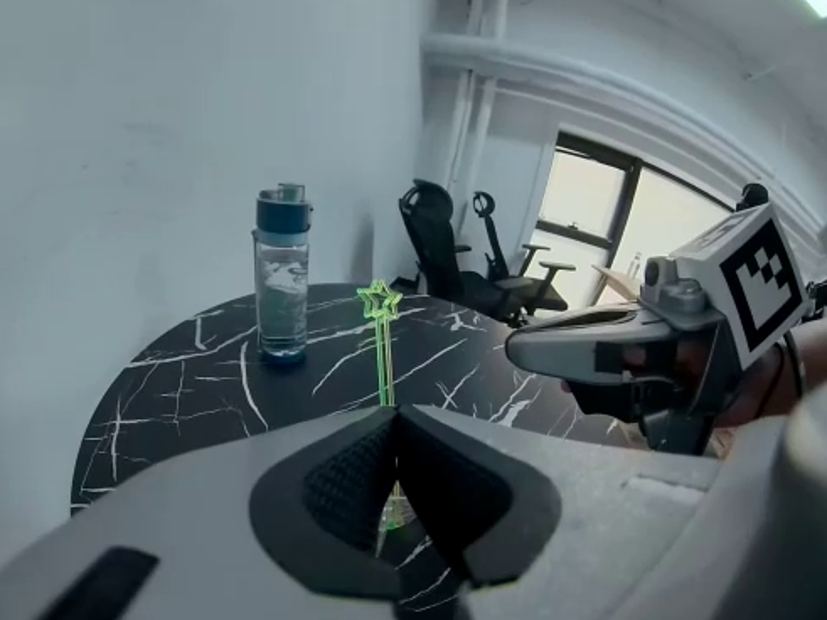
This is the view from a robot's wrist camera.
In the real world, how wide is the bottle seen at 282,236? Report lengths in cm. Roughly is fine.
About 7 cm
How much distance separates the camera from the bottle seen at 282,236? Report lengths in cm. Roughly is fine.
About 29 cm
